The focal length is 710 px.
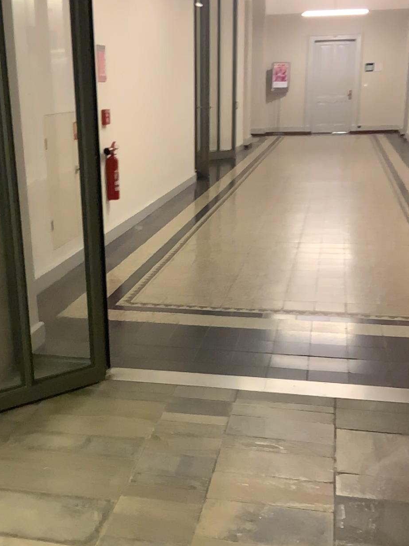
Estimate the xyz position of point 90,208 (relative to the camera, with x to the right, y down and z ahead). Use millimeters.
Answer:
(-526, -297, 3256)

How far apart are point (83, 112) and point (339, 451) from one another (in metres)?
1.81

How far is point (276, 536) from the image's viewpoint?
2.30m

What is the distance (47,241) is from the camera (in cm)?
439

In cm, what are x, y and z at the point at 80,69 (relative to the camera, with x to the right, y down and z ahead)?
(-54, -89, 309)

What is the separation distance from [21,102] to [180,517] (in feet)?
10.6

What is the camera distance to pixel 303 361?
3712mm

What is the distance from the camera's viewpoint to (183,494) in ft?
8.30

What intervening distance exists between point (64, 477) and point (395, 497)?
121 cm

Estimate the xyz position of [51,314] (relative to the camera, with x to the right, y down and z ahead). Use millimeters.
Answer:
(-761, 207, 3467)

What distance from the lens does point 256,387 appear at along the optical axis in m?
3.40

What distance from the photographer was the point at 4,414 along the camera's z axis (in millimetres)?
3117

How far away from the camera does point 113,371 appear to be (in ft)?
11.7

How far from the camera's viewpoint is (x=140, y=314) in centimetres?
440

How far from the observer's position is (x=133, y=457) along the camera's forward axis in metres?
2.78
